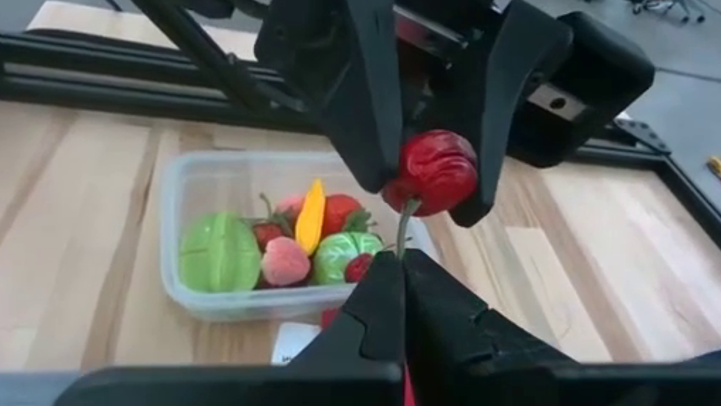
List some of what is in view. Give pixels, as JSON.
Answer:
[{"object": "thin stem", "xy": [403, 220]}]

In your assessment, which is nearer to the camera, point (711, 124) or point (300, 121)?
point (300, 121)

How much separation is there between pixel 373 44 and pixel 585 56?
0.343 ft

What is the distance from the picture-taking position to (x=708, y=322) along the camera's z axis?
419 mm

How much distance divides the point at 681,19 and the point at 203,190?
18.361 ft

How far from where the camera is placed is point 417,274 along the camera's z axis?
9.0 cm

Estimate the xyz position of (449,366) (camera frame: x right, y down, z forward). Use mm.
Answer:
(13, 24, 67)

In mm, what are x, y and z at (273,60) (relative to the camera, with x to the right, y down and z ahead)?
(-31, -50, 160)

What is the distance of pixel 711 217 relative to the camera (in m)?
0.516

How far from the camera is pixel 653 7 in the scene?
4395 mm

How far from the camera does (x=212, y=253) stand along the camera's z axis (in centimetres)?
27.7

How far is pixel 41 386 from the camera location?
0.743 ft

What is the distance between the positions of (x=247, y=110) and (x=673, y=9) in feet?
18.314

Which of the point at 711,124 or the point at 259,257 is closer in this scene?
the point at 259,257

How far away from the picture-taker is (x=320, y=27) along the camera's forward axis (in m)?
0.147

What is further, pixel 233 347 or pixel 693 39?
pixel 693 39

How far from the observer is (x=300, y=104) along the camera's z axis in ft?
1.407

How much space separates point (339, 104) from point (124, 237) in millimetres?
244
